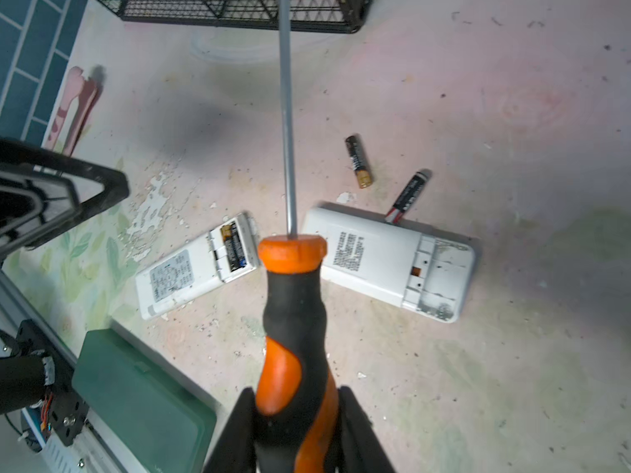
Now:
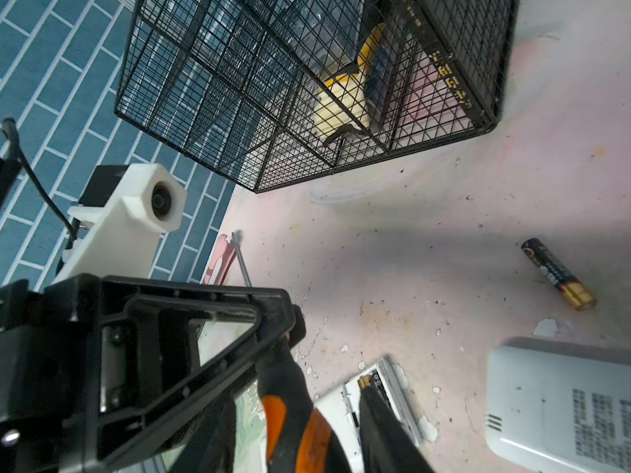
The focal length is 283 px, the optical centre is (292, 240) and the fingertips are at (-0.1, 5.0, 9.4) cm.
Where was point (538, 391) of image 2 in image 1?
[325, 233]
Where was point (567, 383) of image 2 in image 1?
[340, 228]
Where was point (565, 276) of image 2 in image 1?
[361, 165]
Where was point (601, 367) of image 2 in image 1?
[358, 220]
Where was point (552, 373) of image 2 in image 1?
[335, 223]
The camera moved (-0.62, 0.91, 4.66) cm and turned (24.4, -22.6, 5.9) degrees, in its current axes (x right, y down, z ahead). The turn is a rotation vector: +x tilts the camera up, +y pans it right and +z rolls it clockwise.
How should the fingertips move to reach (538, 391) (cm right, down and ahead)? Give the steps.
In image 1: (325, 233)
Lens distortion: small
Corrected for the turn = (325, 233) rotated by (-24.4, 22.6, -5.9) degrees = (468, 359)
Shift in x = 468 - 538 = -70 px
Pixels from centre = 468 - 292 = 176 px
Depth = (focal length × move right - pixels from centre × move ahead) / shift = (283 × (-0.62) - 176 × 4.66) / (-70) = (-175.46 - 820.16) / (-70) = -995.62 / (-70) = 14.2 cm
Right of the camera ≈ 12.4 cm
Down from the camera ≈ 7.1 cm
From the fingertips = (right, down, depth) - fingertips = (12.4, 7.1, 14.2) - (-0.1, 5.0, 9.4) = (12.5, 2.1, 4.8) cm
If I closed now, would that point be between the fingertips? no
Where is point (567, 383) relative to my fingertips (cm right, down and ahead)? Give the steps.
In image 1: (340, 228)
Lens distortion: small
Corrected for the turn = (340, 228) rotated by (-24.4, 22.6, -5.9) degrees = (487, 352)
Shift in x = 487 - 567 = -80 px
Pixels from centre = 487 - 292 = 195 px
Depth = (focal length × move right - pixels from centre × move ahead) / shift = (283 × (-0.62) - 195 × 4.66) / (-80) = (-175.46 - 908.7) / (-80) = -1084.16 / (-80) = 13.6 cm
Right of the camera ≈ 13.2 cm
Down from the camera ≈ 6.4 cm
From the fingertips = (right, down, depth) - fingertips = (13.2, 6.4, 13.6) - (-0.1, 5.0, 9.4) = (13.3, 1.4, 4.2) cm
If I closed now, would that point be between the fingertips? no
